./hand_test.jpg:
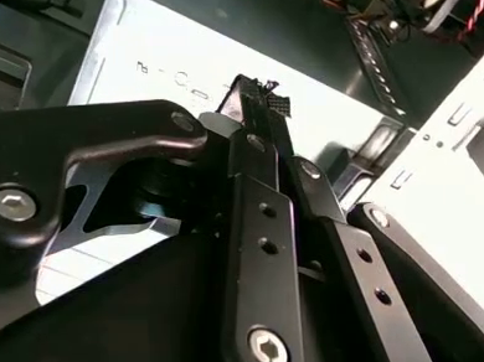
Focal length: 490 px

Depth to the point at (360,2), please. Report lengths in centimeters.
31.6 centimeters

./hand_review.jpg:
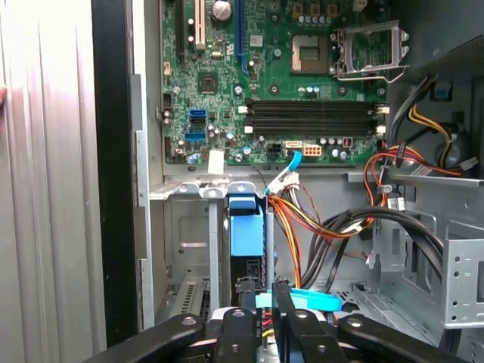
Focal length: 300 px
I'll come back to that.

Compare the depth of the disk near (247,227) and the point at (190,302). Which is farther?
the point at (190,302)

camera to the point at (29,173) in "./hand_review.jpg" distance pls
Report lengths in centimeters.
33.8 centimeters

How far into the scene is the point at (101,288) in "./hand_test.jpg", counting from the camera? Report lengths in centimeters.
7.2 centimeters

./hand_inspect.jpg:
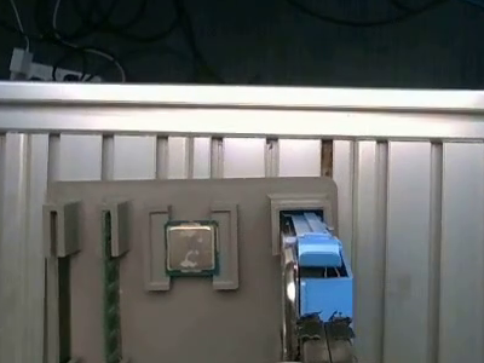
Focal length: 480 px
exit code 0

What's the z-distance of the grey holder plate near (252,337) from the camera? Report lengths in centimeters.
34.6 centimeters

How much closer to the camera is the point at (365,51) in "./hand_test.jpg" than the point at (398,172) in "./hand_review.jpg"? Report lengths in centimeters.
4.6 centimeters

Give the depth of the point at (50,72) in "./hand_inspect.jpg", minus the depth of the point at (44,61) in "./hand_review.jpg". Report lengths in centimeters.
86.4 centimeters

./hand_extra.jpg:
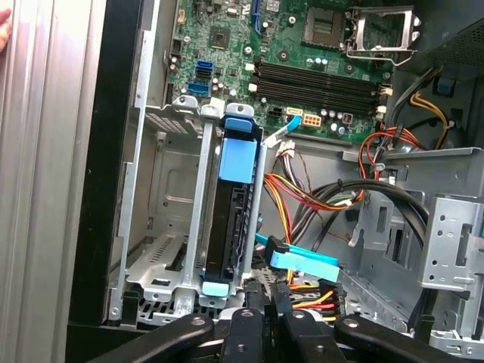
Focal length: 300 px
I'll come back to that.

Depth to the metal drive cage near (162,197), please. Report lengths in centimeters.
34.3 centimeters

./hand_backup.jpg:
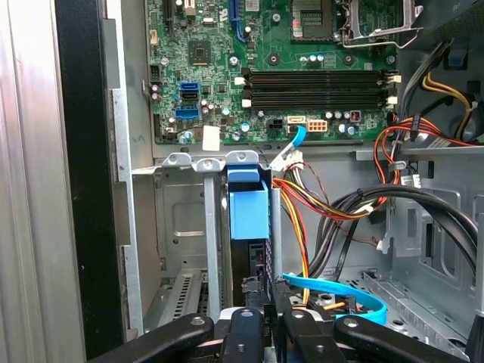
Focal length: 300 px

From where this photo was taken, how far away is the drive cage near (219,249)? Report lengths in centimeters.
17.3 centimeters

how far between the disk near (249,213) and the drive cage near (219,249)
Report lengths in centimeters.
2.9 centimeters

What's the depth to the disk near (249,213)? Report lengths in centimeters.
16.4 centimeters

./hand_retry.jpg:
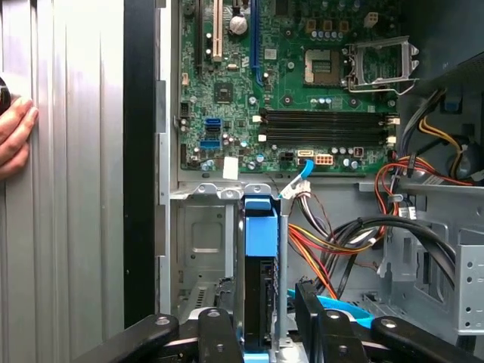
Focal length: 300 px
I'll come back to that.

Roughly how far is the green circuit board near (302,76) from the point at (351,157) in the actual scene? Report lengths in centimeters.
10.6 centimeters

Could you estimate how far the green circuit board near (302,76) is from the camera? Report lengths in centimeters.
33.3 centimeters

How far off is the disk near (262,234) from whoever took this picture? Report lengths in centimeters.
19.7 centimeters

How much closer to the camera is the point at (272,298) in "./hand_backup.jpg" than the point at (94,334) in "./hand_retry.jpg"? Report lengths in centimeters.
21.1 centimeters

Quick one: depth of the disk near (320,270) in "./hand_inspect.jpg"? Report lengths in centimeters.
19.2 centimeters

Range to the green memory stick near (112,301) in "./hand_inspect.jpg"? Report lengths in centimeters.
33.7 centimeters

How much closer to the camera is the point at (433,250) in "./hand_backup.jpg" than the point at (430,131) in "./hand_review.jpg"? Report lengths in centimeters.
6.3 centimeters

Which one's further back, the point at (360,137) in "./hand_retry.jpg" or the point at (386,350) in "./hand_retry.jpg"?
the point at (360,137) in "./hand_retry.jpg"

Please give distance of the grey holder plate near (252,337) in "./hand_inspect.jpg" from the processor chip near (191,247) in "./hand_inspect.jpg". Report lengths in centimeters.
7.9 centimeters

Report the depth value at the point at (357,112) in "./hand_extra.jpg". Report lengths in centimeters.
33.3 centimeters

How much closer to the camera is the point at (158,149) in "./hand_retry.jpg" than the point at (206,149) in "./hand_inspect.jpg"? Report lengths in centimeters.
16.6 centimeters

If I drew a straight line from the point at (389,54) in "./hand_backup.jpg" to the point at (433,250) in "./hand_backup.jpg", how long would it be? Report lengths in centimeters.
19.9 centimeters

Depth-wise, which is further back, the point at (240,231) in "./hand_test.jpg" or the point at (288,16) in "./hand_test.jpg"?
the point at (288,16) in "./hand_test.jpg"

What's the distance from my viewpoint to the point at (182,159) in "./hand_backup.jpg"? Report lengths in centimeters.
15.7 centimeters

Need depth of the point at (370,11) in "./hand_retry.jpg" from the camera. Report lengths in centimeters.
33.1 centimeters

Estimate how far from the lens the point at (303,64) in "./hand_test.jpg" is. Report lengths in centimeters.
21.4 centimeters

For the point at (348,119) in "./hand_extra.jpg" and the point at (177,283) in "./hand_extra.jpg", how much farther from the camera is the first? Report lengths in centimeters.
13.0 centimeters

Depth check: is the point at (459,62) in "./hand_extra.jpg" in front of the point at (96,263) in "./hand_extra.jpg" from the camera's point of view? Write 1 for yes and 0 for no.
0

